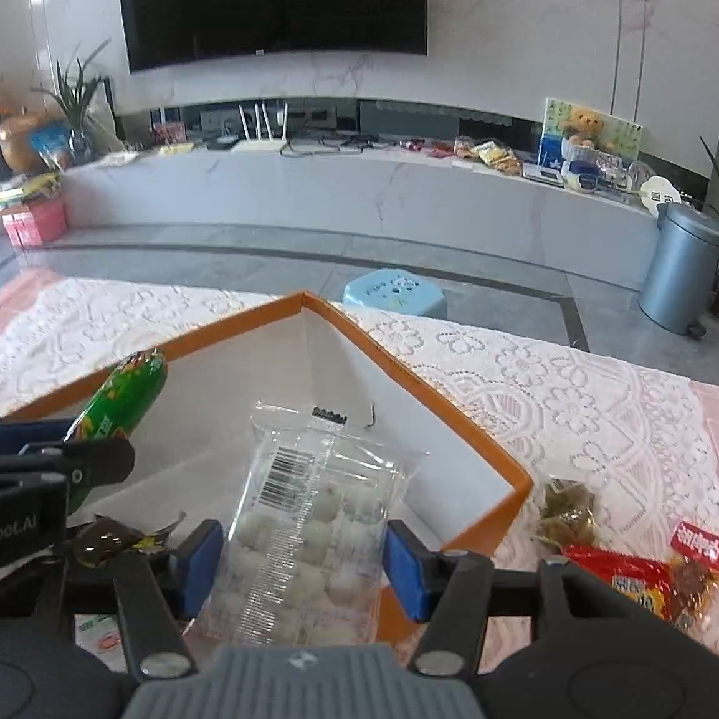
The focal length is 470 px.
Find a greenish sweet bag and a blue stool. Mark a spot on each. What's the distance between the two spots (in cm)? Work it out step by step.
Greenish sweet bag: pixel (570, 508), depth: about 28.0 cm
Blue stool: pixel (395, 293), depth: about 100.5 cm
Offset in the image plane: about 34.7 cm
Depth offset = 100.5 - 28.0 = 72.5 cm
Distance = sqrt(offset in the image plane^2 + depth offset^2) = sqrt(34.7^2 + 72.5^2) = 80.4 cm
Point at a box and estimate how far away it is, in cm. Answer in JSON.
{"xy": [446, 457], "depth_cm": 26.0}
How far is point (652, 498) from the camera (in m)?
0.31
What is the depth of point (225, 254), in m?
1.53
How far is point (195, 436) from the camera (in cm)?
35.5
